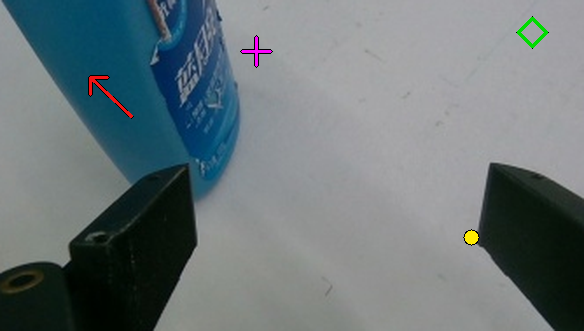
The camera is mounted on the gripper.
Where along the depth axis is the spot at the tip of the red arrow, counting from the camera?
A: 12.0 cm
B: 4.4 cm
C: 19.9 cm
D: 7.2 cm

A: 12.0 cm

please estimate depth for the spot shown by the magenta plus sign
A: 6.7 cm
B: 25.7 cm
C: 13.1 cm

B: 25.7 cm

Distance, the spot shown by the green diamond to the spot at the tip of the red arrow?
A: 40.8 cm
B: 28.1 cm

B: 28.1 cm

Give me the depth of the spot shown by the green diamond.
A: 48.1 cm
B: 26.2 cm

B: 26.2 cm

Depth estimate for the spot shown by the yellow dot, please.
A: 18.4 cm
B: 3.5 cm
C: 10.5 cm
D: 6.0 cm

A: 18.4 cm

